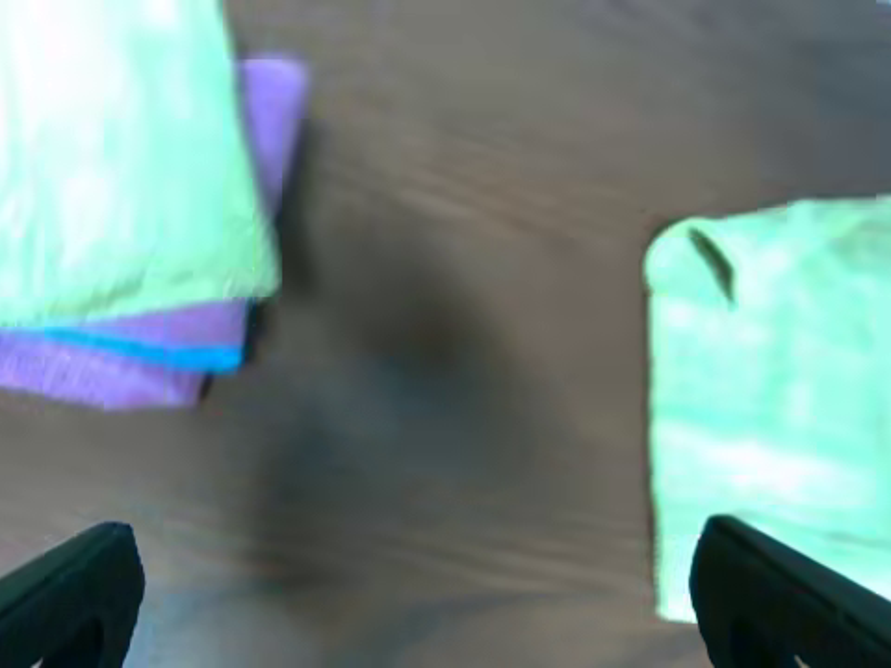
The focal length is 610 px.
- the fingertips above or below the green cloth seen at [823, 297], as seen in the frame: below
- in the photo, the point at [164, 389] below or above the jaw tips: above
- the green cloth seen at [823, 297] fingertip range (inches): 15
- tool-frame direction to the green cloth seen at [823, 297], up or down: down
